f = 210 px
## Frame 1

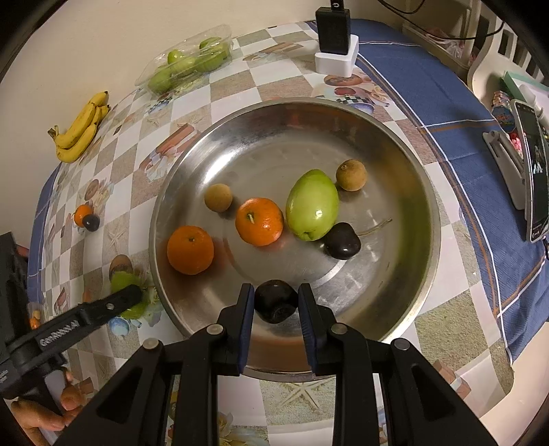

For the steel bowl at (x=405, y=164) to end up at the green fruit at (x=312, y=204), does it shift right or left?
left
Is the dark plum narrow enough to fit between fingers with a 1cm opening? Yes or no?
no
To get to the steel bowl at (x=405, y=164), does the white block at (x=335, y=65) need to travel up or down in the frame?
down
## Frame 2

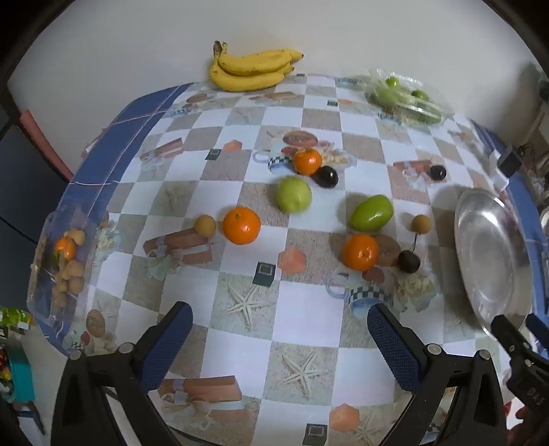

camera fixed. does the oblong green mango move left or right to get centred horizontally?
left
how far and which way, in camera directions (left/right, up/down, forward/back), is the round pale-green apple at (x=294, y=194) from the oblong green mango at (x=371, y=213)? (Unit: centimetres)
left by 8.2cm, up by 1.9cm and forward by 0.8cm
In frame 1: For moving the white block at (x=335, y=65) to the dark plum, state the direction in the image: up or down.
down
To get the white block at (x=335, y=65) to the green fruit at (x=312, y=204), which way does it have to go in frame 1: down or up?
down
